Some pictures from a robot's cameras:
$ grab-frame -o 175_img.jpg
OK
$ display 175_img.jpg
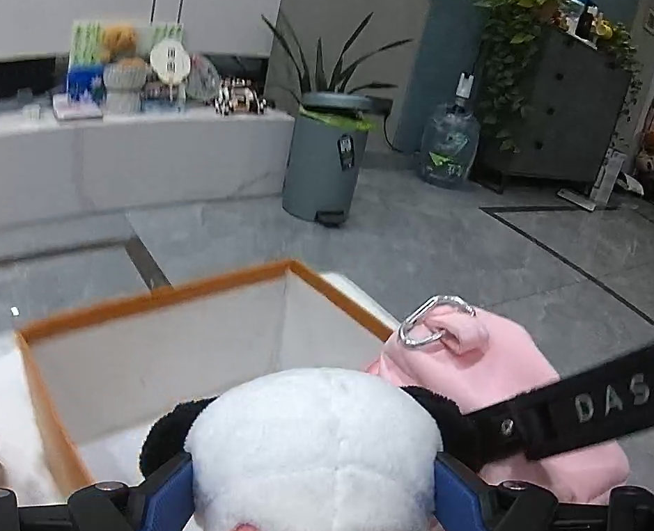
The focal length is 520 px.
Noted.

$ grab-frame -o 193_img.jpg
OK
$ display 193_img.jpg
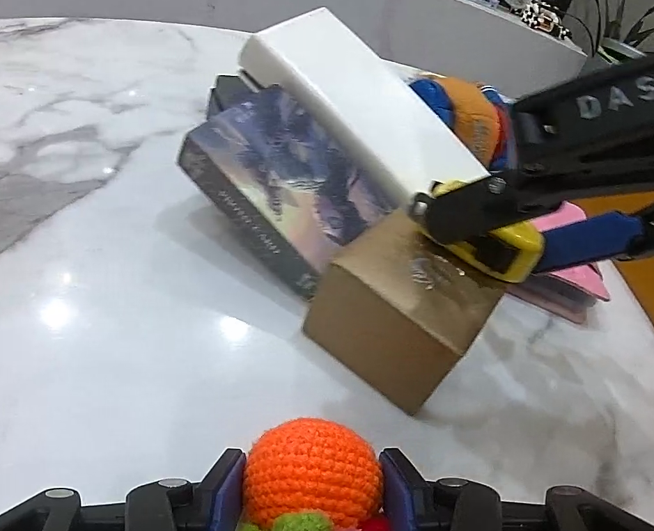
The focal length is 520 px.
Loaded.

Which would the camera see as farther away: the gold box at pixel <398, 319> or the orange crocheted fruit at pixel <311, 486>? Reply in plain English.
I think the gold box.
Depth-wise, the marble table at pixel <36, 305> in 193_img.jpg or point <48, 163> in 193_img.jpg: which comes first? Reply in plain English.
The marble table at pixel <36, 305> in 193_img.jpg is nearer.
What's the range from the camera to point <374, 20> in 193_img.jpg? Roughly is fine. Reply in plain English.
Looks like 1516 millimetres.
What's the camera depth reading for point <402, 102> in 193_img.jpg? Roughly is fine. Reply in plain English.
I'd say 255 millimetres.
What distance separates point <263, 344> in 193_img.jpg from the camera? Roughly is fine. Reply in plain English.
Approximately 201 millimetres.
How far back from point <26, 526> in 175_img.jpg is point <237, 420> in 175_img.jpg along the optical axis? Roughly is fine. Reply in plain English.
Roughly 49 millimetres.
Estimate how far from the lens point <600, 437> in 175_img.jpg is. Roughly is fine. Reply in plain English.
Looks like 119 millimetres.
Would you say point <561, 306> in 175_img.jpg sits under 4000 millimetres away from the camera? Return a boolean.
True
